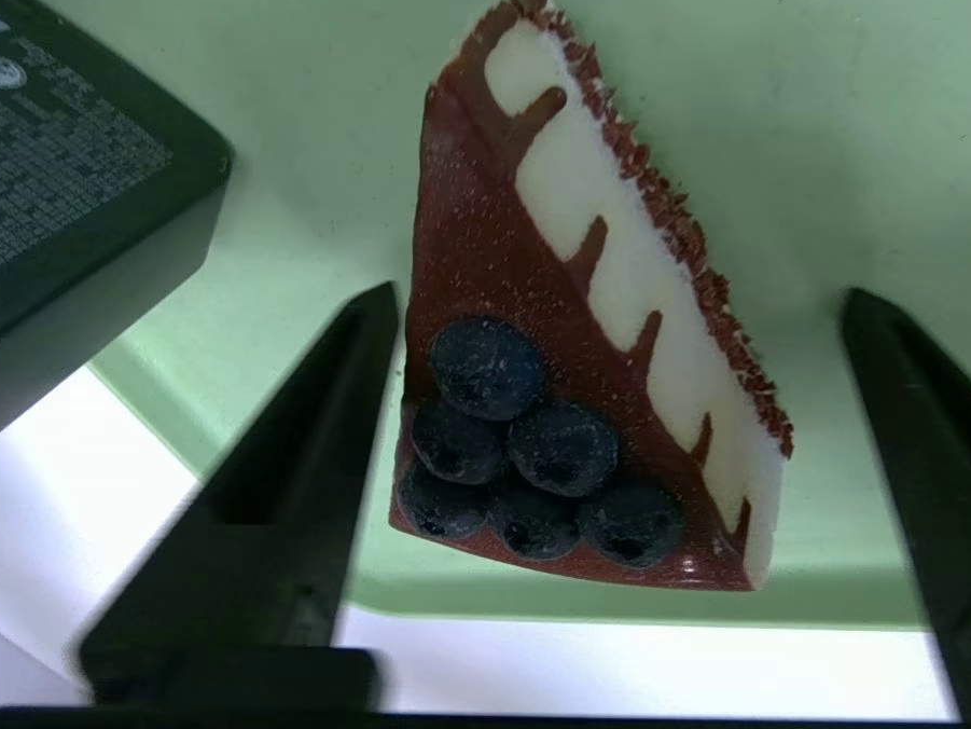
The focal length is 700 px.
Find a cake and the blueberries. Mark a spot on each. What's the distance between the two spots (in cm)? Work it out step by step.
Cake: pixel (553, 308), depth ~ 8.9 cm
Blueberries: pixel (564, 449), depth ~ 9.6 cm
Offset in the image plane ~ 1.9 cm
Depth offset = 9.6 - 8.9 = 0.7 cm
Straight-line distance = sqrt(offset in the image plane**2 + depth offset**2) = sqrt(1.9**2 + 0.7**2) = 2.0 cm
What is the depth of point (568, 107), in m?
0.095
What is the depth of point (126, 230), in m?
0.123
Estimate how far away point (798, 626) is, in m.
0.169
